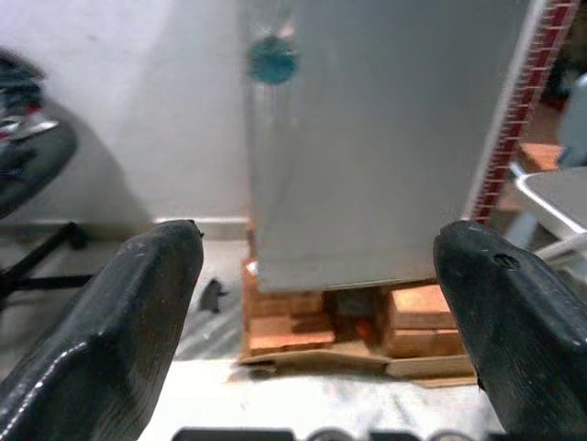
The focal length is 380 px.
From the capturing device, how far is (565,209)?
78.2 cm

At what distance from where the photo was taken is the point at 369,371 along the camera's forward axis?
906 mm

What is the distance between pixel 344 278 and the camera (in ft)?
2.805

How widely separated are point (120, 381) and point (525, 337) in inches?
2.77

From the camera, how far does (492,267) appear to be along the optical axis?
0.076m

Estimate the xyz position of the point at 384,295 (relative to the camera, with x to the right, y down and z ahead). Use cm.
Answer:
(22.1, 18.7, 92.7)

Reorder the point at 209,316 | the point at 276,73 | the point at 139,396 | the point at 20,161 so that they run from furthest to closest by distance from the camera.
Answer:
the point at 209,316 → the point at 20,161 → the point at 276,73 → the point at 139,396

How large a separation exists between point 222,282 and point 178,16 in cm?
75.7

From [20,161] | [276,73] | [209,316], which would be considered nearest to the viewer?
[276,73]

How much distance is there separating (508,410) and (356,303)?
3.259ft

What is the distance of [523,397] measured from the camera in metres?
0.066

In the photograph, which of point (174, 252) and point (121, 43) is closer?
point (174, 252)

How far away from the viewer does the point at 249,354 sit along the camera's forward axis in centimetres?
93.0

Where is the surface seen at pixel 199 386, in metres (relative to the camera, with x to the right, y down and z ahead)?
(-0.235, 0.402, 0.897)

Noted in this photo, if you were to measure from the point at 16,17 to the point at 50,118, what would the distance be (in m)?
0.243

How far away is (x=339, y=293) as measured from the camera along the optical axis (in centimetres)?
106.1

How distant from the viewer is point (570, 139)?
3.051 ft

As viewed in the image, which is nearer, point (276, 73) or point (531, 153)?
point (276, 73)

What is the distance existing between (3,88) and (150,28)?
1.237 ft

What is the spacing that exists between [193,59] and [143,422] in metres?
1.050

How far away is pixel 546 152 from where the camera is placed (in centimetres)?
114.4

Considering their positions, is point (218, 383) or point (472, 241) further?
point (218, 383)

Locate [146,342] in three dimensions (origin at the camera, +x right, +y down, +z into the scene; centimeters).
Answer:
(-2.8, 2.2, 6.8)
